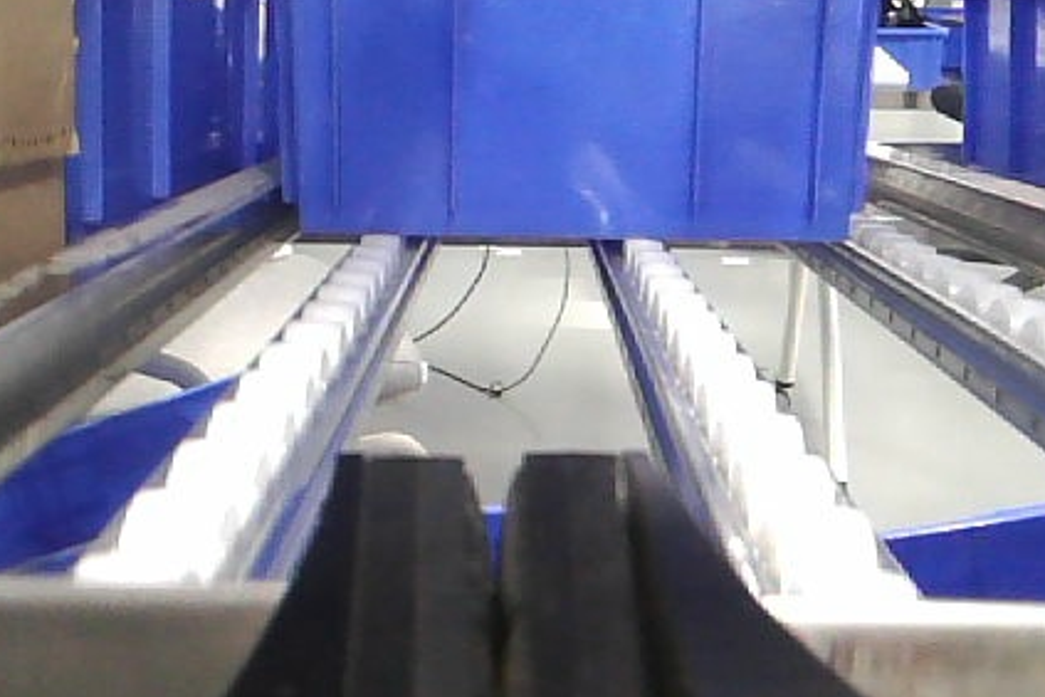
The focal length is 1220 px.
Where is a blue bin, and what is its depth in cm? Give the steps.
Position in the image: (495, 82)
Opposite edges: (285, 82), (868, 82)
Size in the image = 868 - 285 = 583 px
True size: about 33.0 cm
Distance from the camera = focal length * true size / size in the image = 1220 * 33.0 / 583 = 69.1 cm
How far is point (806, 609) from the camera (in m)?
0.179
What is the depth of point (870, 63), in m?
0.690
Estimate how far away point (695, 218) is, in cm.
69.3
